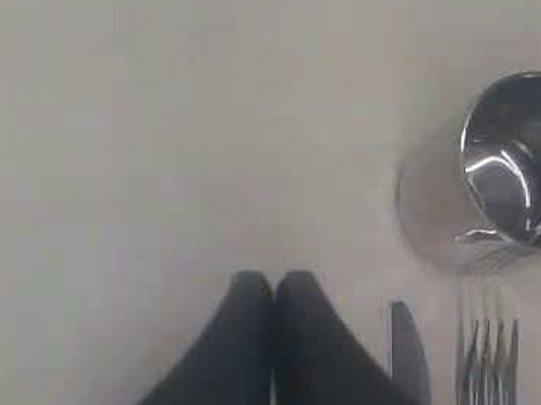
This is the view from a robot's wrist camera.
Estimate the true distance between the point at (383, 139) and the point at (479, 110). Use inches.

The distance from the point at (383, 139) to the point at (479, 110) is 2.9 inches.

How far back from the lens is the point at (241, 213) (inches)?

In this image, the depth of the point at (241, 213) is roughly 12.9 inches.

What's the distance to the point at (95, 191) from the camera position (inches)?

Measured from the camera, the point at (95, 191) is 12.6 inches away.

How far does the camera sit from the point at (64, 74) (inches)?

As far as I can tell, the point at (64, 74) is 13.0 inches from the camera.

